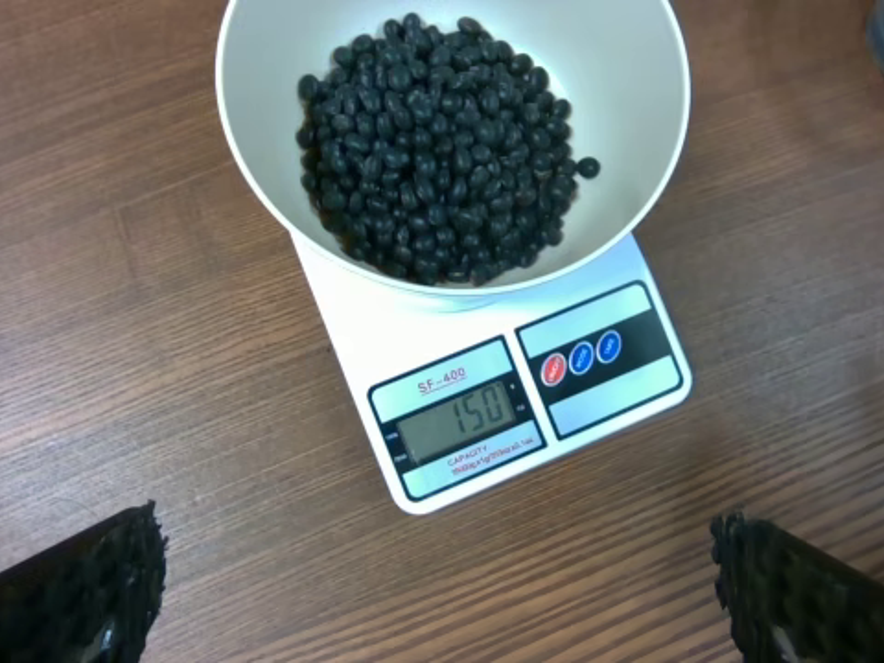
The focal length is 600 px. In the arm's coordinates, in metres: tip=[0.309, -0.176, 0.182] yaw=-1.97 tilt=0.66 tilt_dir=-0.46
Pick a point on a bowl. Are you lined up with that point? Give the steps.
Bowl: at (606, 46)
Going straight down, the gripper lands at: (434, 488)
Gap right in the picture: about 0.069 m
Gap up in the picture: about 0.184 m
Picture right, in the arm's axes = (cos(yaw), sin(yaw)) = (cos(-1.97), sin(-1.97)) = (-0.389, -0.921)
Picture up, in the arm's axes = (-sin(yaw), cos(yaw)) = (0.921, -0.389)
Move = gap right * picture right + gap up * picture up = 0.069 * (-0.389, -0.921) + 0.184 * (0.921, -0.389) = (0.143, -0.135) m
New position = tip + move = (0.309, -0.176) + (0.143, -0.135) = (0.452, -0.311) m
Length of the move = sqrt(0.143^2 + (-0.135)^2) = 0.197 m
Lined up (within 0.02 m)? 0.197 >= 0.02, so no
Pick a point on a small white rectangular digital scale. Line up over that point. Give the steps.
Small white rectangular digital scale: at (503, 378)
Going straight down, the gripper lands at: (434, 488)
Gap right in the picture: about 0.030 m
Gap up in the picture: about 0.050 m
Picture right, in the arm's axes = (cos(yaw), sin(yaw)) = (cos(-1.97), sin(-1.97)) = (-0.389, -0.921)
Picture up, in the arm's axes = (-sin(yaw), cos(yaw)) = (0.921, -0.389)
Move = gap right * picture right + gap up * picture up = 0.030 * (-0.389, -0.921) + 0.050 * (0.921, -0.389) = (0.034, -0.047) m
New position = tip + move = (0.309, -0.176) + (0.034, -0.047) = (0.343, -0.223) m
Length of the move = sqrt(0.034^2 + (-0.047)^2) = 0.058 m
Lined up before moving (within 0.02 m)? 0.058 >= 0.02, so no
